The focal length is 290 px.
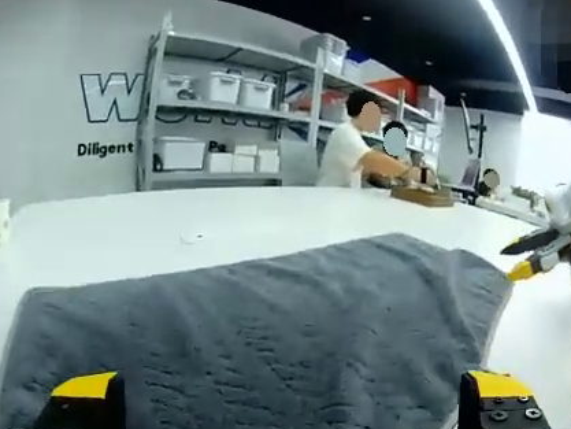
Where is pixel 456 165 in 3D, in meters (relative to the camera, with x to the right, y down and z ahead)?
(3.562, -1.133, 5.290)

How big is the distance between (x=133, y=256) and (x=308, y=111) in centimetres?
296.8

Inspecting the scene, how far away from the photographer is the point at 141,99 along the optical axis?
229.3 centimetres

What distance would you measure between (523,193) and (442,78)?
264.4 cm

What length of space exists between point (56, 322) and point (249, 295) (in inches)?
8.37

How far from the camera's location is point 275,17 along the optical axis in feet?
9.519

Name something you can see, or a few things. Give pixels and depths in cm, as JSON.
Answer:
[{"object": "grey plush towel", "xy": [256, 346], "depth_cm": 22.3}, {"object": "person", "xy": [351, 148], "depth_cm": 165.4}, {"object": "white table", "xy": [119, 224], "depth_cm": 55.9}]

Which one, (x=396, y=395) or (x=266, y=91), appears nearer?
(x=396, y=395)

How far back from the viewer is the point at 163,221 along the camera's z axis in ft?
1.959

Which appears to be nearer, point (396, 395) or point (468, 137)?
point (396, 395)

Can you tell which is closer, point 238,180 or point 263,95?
point 263,95

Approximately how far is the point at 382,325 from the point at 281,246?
0.267 metres

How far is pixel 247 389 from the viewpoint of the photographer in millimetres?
172

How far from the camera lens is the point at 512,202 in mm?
2773

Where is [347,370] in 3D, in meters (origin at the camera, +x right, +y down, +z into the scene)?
(0.048, 0.120, 0.198)

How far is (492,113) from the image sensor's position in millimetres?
4599

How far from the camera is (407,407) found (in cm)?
15.7

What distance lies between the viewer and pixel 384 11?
8.599 ft
